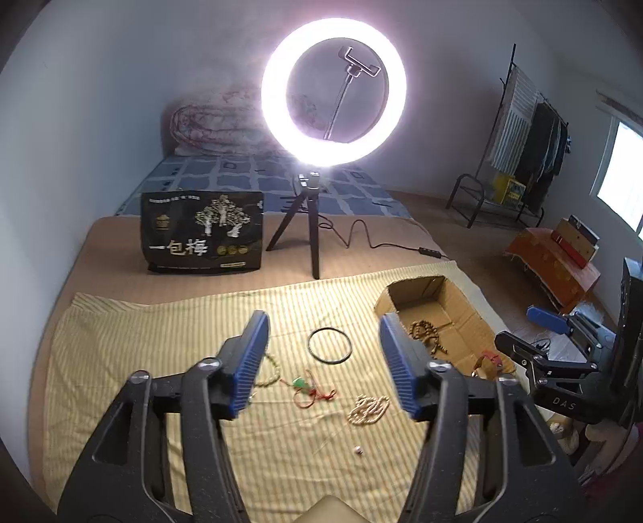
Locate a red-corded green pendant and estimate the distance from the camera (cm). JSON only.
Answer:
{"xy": [302, 384], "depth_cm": 30.5}

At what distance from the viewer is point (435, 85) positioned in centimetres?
145.1

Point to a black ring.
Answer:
(330, 346)

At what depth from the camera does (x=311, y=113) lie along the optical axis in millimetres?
1020

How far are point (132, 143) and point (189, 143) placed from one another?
1.195ft

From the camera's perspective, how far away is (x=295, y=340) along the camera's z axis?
1.193 feet

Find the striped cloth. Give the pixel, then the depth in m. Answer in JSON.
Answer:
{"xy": [161, 322], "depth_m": 0.322}

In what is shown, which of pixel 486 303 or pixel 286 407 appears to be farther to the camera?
pixel 486 303

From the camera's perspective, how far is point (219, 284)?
1.389 ft

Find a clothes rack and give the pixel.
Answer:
[527,133]

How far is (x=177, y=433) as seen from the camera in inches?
7.99

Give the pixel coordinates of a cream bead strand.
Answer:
(370, 408)

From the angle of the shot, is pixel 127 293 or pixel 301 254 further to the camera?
pixel 301 254

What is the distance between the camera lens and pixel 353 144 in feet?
1.31

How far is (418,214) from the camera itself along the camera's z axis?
1.71m

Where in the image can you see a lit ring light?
(334,91)

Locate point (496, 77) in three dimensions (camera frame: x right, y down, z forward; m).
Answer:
(1.607, -1.615, 1.387)

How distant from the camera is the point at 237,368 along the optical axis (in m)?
0.08

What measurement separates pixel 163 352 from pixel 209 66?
1.48 meters

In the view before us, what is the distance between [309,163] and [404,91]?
8.66 inches

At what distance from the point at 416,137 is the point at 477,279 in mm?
1201

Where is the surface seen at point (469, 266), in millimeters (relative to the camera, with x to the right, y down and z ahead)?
(890, 74, 1296)

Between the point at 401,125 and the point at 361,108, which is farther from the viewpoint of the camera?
the point at 401,125
